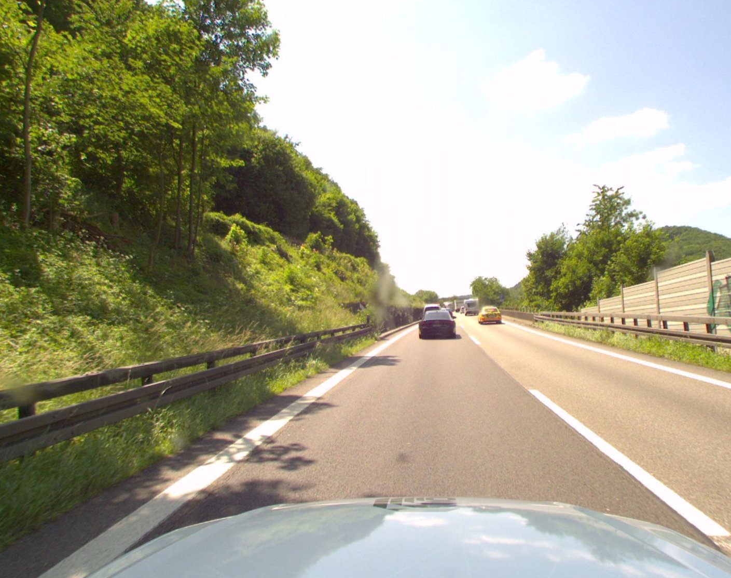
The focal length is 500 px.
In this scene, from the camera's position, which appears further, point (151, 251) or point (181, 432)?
point (151, 251)

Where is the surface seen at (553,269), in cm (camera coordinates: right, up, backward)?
(1820, 179, -4684)

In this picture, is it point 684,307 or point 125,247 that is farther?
point 125,247

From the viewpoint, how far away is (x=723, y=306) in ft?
47.1

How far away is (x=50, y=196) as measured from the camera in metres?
17.3

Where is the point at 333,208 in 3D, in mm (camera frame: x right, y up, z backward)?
(-4482, 12077, -78243)

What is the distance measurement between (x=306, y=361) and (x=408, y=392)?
4.75 m

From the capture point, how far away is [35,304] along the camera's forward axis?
39.1 feet

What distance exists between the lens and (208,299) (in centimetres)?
1760

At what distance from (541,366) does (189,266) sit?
47.1ft

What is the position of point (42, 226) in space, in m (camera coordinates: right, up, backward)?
(-9.71, 1.83, -16.32)

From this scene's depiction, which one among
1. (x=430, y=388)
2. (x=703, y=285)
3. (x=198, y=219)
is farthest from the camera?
(x=198, y=219)

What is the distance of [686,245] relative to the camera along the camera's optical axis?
27171 mm

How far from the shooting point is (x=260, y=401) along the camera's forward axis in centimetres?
841

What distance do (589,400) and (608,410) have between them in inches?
35.6

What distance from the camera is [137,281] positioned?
16.5m

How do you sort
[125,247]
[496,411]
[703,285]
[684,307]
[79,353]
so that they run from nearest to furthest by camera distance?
[496,411] < [79,353] < [703,285] < [684,307] < [125,247]

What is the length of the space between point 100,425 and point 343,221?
76.4 m

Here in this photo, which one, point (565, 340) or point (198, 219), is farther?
point (198, 219)

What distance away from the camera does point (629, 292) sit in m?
22.0

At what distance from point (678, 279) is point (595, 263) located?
95.3 ft

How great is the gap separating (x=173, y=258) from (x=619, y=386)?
17.0 meters

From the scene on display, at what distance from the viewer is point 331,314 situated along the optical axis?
2071cm
